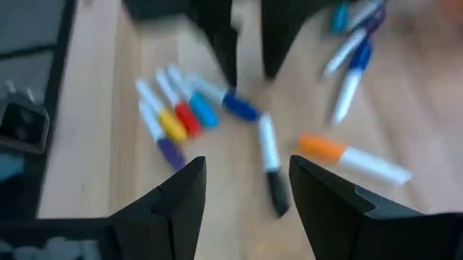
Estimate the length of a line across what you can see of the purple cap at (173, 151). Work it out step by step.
Real size ≈ 1.5 cm
Opposite edges: (164, 157), (179, 148)
Size in the image = √((179 - 164)² + (157 - 148)²) = 17 px
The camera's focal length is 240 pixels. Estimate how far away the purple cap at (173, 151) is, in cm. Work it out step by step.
Distance from the camera = focal length × real size / size in the image = 240 × 1.5 / 17 = 21.2 cm
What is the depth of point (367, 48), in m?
0.223
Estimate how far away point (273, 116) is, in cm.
22.1
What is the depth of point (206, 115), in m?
0.220
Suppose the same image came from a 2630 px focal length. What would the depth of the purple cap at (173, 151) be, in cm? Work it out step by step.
Distance from the camera = focal length × real size / size in the image = 2630 × 1.5 / 17 = 232.1 cm
